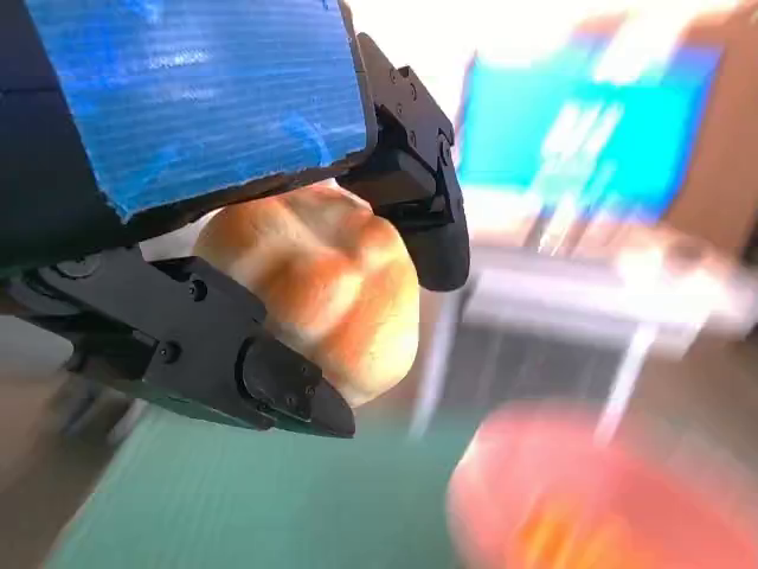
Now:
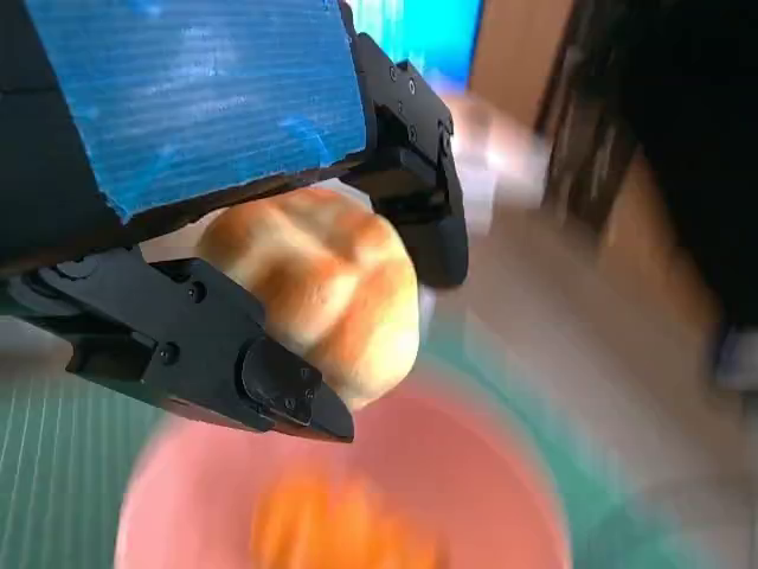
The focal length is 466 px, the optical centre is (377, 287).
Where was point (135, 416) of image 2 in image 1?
[380, 461]
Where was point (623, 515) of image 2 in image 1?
out of view
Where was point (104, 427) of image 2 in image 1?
[359, 463]
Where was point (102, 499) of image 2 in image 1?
[364, 513]
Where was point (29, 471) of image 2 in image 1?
[314, 480]
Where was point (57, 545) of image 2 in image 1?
[339, 535]
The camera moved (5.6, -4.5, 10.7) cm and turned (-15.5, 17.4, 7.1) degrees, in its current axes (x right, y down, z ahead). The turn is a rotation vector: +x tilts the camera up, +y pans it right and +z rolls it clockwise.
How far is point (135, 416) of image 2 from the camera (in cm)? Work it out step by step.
In image 1: (380, 461)
Lens distortion: small
Corrected for the turn = (380, 461) rotated by (15.5, -17.4, -7.1) degrees = (252, 338)
Parallax in x = 252 − 135 = 117 px
Pixels from centre = 252 − 377 = -125 px
Depth = (focal length × move right − pixels from centre × move ahead) ÷ parallax = (466 × 5.6 − (-125) × 10.7) ÷ 117 = (2609.6 − (-1337.5)) ÷ 117 = 3947.1 ÷ 117 = 33.7 cm
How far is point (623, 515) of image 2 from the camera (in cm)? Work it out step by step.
In image 1: out of view, so can't triangulate
Estimated depth ≈ 33.4 cm
